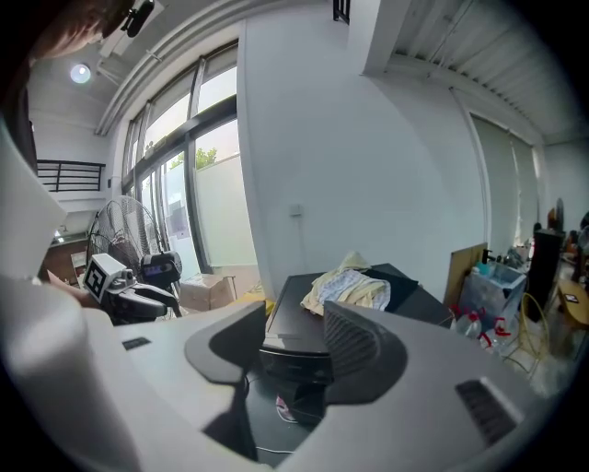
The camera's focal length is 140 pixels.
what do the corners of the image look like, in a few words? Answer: black and vignetted
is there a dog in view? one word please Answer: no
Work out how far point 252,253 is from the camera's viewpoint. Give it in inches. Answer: 58.4
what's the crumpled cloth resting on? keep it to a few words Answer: a black table-like surface
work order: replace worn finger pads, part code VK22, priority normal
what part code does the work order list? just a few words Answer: VK22
